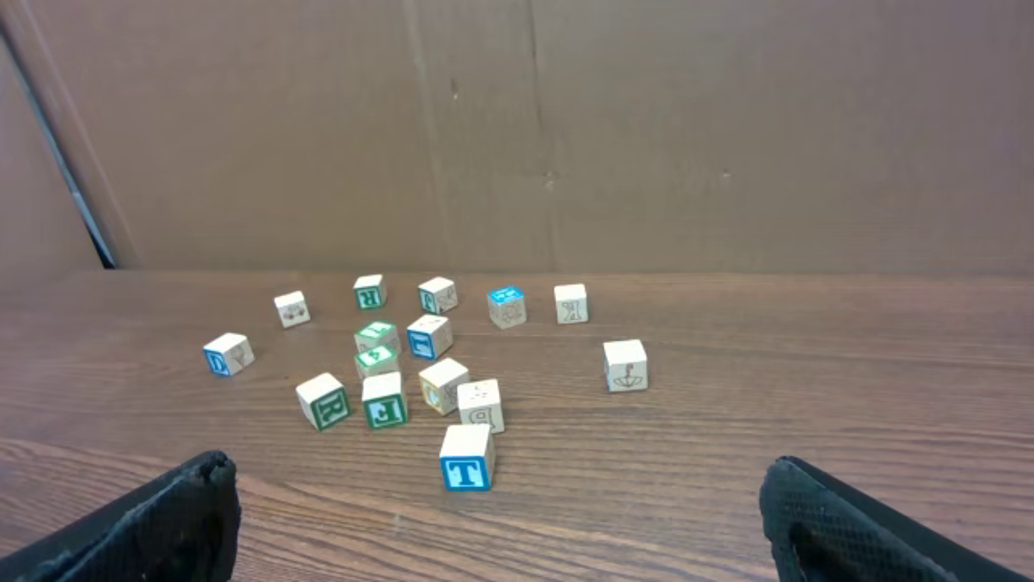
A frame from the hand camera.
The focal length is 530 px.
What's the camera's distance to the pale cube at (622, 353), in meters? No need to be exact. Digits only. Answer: 0.41
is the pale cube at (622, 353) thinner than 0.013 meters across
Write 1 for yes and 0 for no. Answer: 0
